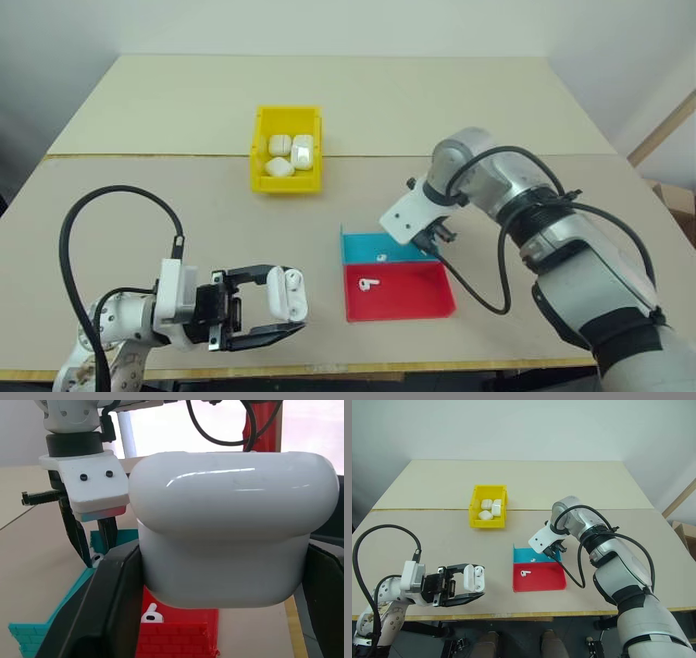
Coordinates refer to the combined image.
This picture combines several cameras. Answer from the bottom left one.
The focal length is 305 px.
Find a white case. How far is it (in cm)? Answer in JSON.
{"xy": [232, 527], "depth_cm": 7.6}
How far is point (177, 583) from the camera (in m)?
0.090
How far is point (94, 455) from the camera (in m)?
0.246
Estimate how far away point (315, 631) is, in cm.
8.4
